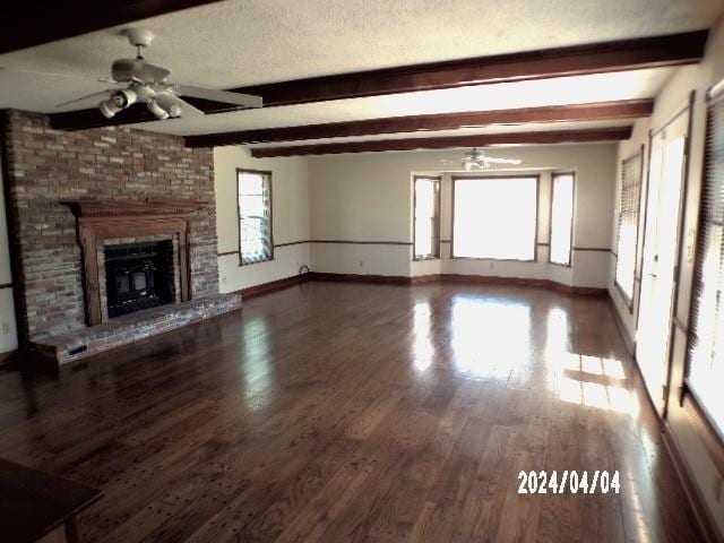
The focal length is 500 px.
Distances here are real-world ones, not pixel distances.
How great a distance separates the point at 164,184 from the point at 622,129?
603 cm

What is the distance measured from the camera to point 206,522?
251cm

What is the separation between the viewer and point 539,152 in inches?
330

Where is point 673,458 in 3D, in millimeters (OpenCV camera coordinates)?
(1865, 1120, 3014)

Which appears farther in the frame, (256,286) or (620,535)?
(256,286)

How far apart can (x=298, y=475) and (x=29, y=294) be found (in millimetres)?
3826

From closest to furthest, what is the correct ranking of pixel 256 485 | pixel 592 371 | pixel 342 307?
1. pixel 256 485
2. pixel 592 371
3. pixel 342 307

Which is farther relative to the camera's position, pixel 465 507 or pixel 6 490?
pixel 465 507

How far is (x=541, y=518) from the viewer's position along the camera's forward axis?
8.25 feet

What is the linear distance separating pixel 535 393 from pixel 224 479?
2.55m

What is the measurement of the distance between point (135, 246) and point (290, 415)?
3.78 meters

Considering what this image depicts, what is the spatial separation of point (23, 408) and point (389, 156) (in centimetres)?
711

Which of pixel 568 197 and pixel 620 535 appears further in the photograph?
pixel 568 197

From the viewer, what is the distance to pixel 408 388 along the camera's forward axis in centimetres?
426

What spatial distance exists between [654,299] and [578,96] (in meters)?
1.89

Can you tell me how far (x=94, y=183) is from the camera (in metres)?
5.74

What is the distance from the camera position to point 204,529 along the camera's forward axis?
2449 millimetres

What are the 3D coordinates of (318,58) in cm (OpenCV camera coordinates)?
(-29, -140, 331)

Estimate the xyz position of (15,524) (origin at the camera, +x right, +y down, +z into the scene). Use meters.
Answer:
(-1.01, 0.74, 1.47)

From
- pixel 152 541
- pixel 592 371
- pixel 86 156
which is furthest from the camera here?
pixel 86 156

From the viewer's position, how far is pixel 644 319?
15.2 ft

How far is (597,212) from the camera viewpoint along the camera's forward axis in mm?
8117

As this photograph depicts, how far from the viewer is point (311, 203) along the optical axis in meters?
10.2
